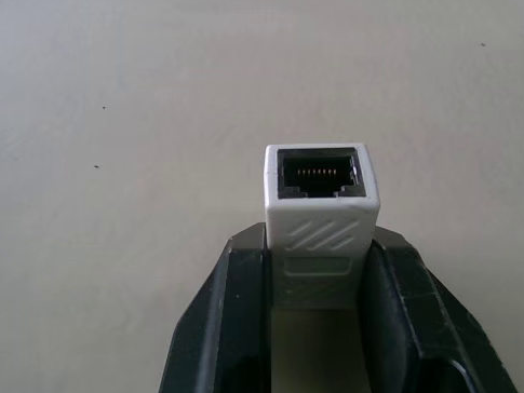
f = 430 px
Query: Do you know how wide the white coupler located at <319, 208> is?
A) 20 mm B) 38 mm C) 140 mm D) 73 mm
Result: A) 20 mm
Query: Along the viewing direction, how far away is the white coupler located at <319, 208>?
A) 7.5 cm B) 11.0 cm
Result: A) 7.5 cm
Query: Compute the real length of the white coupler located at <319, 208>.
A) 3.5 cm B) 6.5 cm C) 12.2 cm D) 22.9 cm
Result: A) 3.5 cm
